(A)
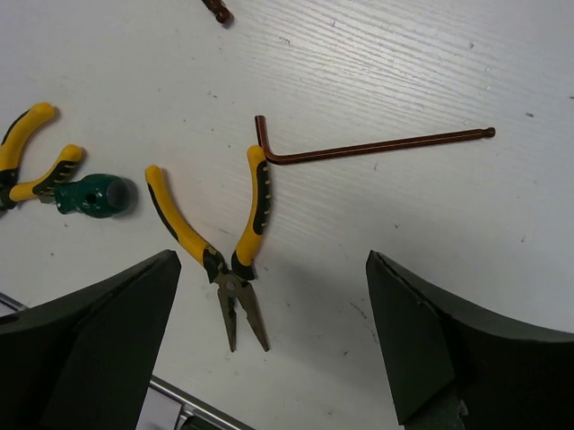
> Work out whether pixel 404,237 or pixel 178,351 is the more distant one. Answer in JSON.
{"answer": "pixel 178,351"}
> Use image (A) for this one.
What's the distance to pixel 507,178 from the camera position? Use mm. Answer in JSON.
{"answer_mm": 209}
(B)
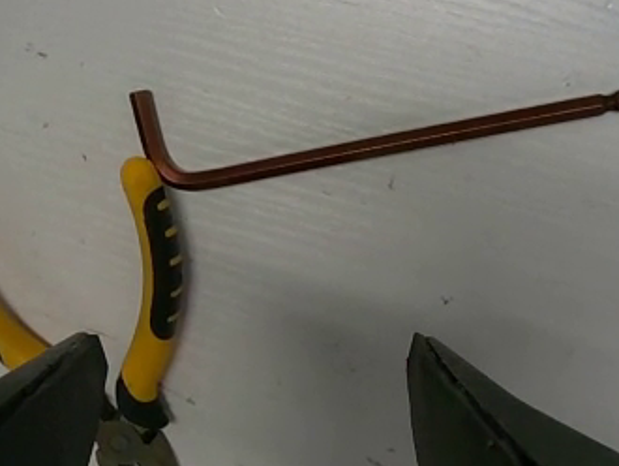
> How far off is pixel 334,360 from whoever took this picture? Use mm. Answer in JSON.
{"answer_mm": 247}
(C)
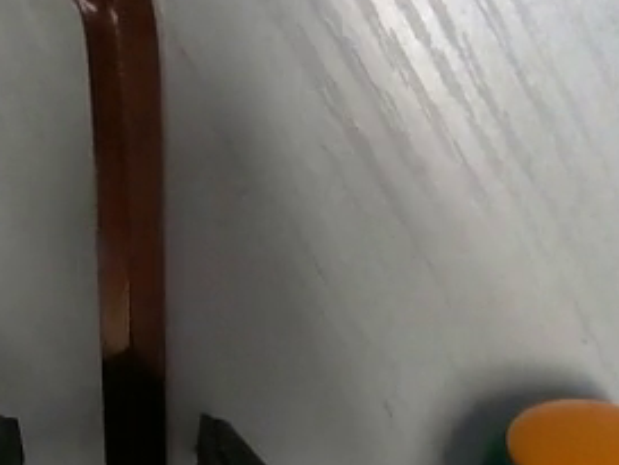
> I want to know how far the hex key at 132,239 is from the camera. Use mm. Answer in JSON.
{"answer_mm": 131}
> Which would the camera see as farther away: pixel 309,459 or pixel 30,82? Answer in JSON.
{"answer": "pixel 309,459"}
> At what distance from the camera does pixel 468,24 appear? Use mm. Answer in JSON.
{"answer_mm": 132}
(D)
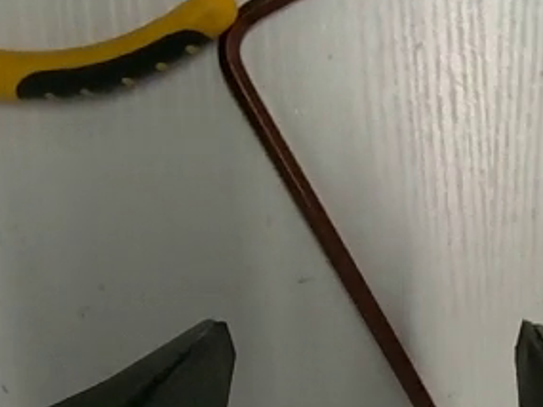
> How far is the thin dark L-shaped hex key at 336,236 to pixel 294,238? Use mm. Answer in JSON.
{"answer_mm": 12}
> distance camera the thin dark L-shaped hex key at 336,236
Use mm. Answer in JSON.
{"answer_mm": 216}
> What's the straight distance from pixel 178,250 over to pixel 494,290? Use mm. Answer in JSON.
{"answer_mm": 93}
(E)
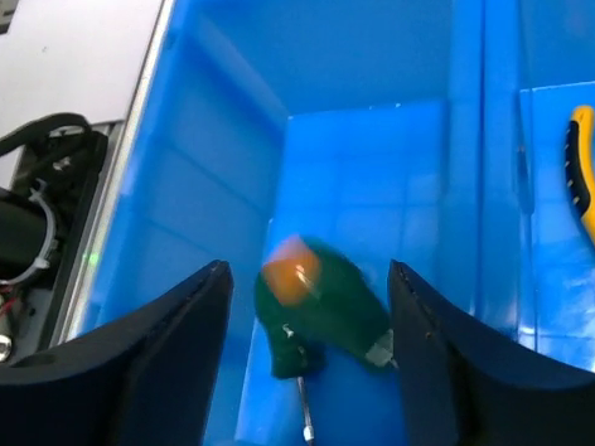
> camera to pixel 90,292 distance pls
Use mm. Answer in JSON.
{"answer_mm": 205}
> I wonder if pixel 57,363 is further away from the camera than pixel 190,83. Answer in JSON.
{"answer": false}
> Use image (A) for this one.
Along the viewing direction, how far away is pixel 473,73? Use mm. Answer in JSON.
{"answer_mm": 202}
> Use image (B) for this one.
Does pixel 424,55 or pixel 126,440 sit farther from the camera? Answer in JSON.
{"answer": "pixel 126,440"}
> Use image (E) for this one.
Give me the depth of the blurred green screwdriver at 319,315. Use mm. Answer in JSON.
{"answer_mm": 213}
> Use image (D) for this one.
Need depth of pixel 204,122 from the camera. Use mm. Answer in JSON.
{"answer_mm": 216}
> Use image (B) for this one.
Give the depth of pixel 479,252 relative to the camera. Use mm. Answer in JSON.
{"answer_mm": 229}
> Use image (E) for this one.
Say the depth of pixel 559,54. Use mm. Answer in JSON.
{"answer_mm": 239}
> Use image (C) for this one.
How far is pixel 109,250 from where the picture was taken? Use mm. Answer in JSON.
{"answer_mm": 133}
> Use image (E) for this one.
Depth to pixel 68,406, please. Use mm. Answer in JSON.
{"answer_mm": 63}
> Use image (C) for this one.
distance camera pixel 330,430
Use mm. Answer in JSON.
{"answer_mm": 147}
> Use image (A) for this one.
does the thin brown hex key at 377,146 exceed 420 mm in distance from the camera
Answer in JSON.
{"answer": false}
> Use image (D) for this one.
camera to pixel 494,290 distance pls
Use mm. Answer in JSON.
{"answer_mm": 216}
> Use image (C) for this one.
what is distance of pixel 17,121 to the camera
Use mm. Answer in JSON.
{"answer_mm": 129}
